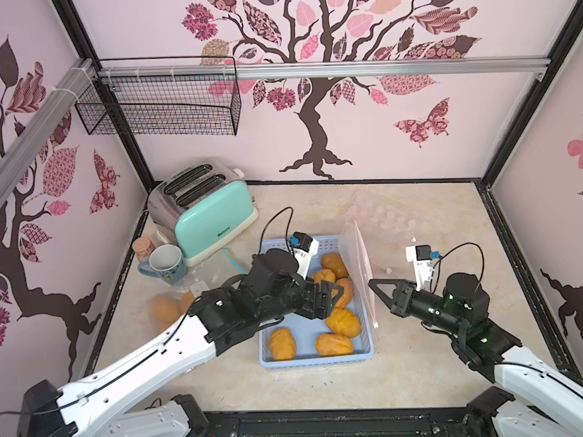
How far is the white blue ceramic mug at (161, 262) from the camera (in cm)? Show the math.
Real size ≈ 9.7 cm
Opposite edges: (161, 244), (161, 281)
Size in the image = 281 - 244 = 37 px
Focal length ≈ 360 px
Distance from the camera = focal length · real size / size in the image = 360 · 9.7 / 37 = 94.4 cm
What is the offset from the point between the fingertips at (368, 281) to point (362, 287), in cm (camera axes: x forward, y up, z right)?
-0.1, -1.2, -1.3
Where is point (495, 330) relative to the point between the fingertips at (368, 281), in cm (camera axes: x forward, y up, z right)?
-14.1, -5.9, 19.6
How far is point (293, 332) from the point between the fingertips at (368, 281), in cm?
25.7
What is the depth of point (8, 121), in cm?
67.4
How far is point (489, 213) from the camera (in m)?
1.164
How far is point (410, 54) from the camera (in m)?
0.944
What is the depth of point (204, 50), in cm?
91.7
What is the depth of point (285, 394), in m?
0.810
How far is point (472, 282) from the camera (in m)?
0.616
